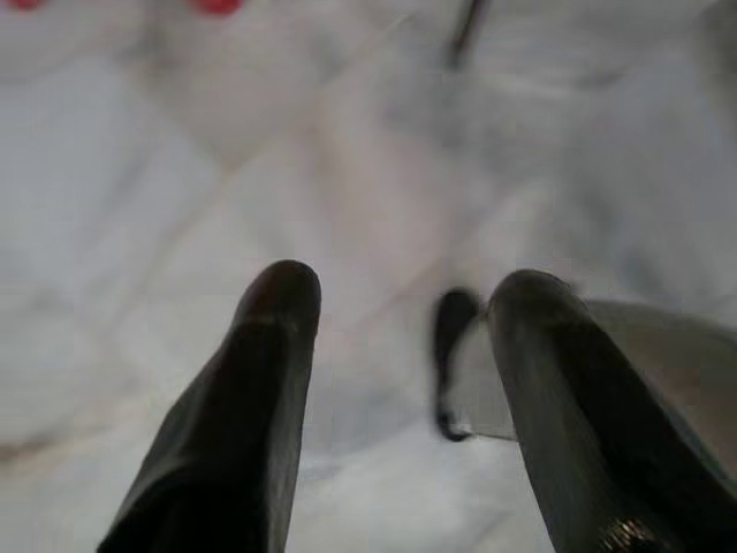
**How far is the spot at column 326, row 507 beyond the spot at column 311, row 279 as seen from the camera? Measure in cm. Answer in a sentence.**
The gap is 52.5 cm.

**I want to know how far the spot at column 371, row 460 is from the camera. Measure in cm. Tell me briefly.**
About 62.2 cm.

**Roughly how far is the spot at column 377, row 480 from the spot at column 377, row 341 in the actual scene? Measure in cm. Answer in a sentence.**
The distance is about 18.7 cm.

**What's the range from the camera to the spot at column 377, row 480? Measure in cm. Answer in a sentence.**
The spot at column 377, row 480 sits about 62.2 cm away.

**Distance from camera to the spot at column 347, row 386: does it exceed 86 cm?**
Nope.

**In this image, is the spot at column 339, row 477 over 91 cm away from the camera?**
Nope.

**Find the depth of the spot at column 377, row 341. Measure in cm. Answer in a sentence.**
I'd estimate 62.0 cm.

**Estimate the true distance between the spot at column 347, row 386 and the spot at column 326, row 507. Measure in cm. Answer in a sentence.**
That's roughly 16.7 cm.

